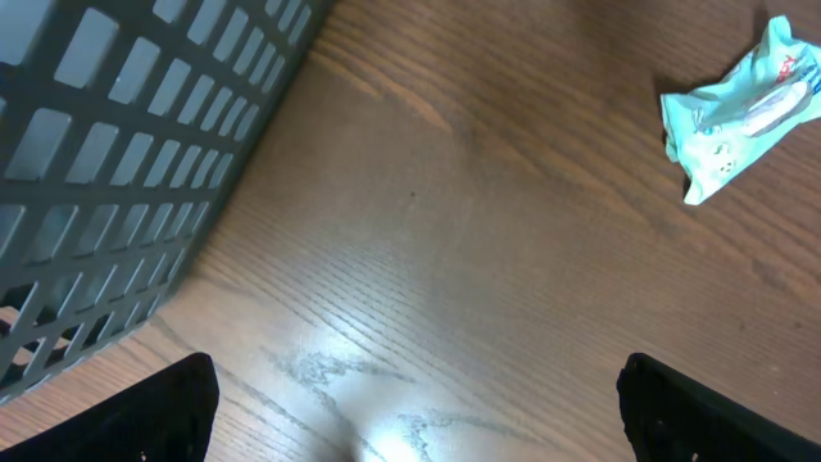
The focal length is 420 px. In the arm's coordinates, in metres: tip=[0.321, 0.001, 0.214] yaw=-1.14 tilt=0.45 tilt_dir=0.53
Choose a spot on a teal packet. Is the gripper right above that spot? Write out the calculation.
Teal packet: at (727, 121)
Going straight down, the gripper lands at: (425, 274)
Gap right in the picture ≈ 0.195 m
Gap up in the picture ≈ 0.106 m
Picture right, in the arm's axes = (cos(yaw), sin(yaw)) = (cos(-1.14), sin(-1.14)) = (0.418, -0.909)
Picture up, in the arm's axes = (-sin(yaw), cos(yaw)) = (0.909, 0.418)
Move = gap right × picture right + gap up × picture up = 0.195 × (0.418, -0.909) + 0.106 × (0.909, 0.418) = (0.178, -0.133) m
New position = tip + move = (0.321, 0.001) + (0.178, -0.133) = (0.499, -0.132) m
Length of the move = √(0.178² + (-0.133)²) = 0.222 m
Lined up (within 0.02 m)? 0.222 ≥ 0.02, so no
